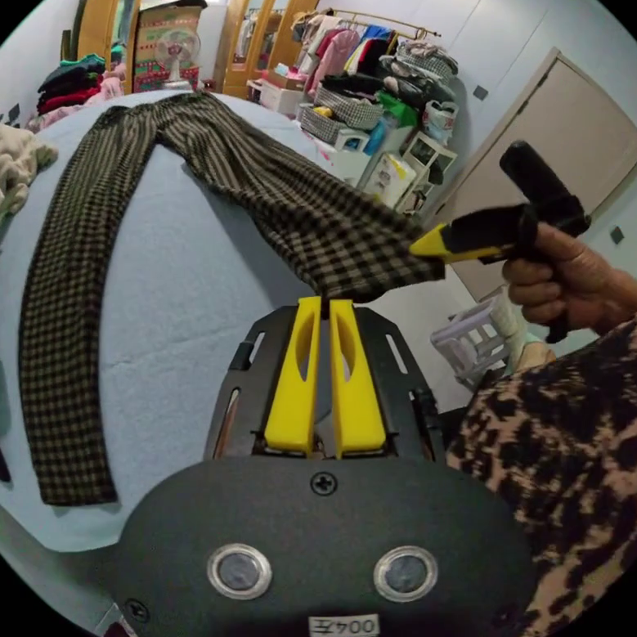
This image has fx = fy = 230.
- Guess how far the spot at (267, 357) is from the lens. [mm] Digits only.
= 87
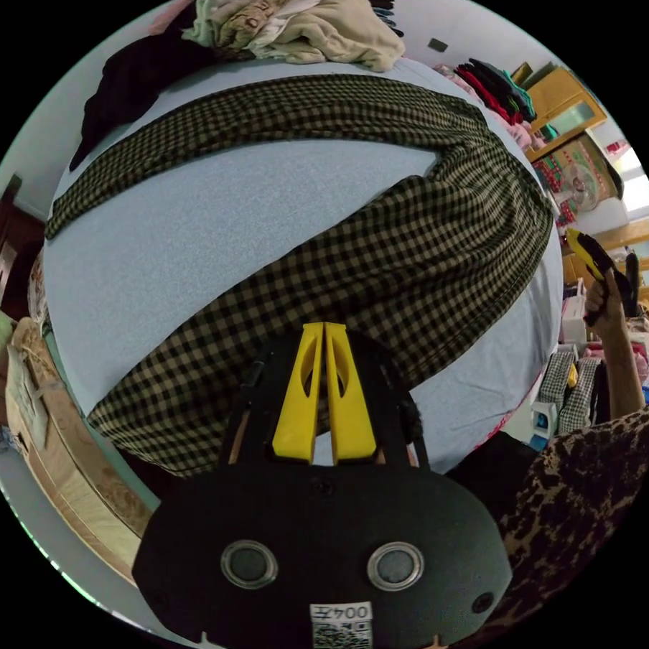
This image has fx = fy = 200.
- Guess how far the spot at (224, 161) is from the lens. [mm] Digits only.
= 173
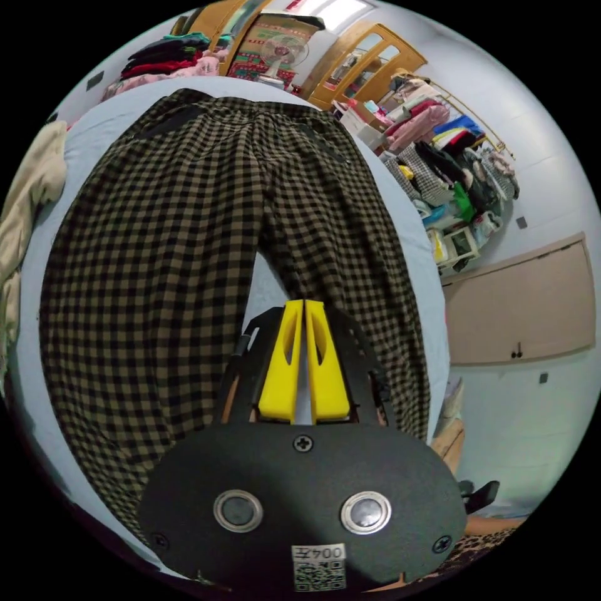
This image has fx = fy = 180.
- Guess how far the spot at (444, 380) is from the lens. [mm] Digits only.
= 309
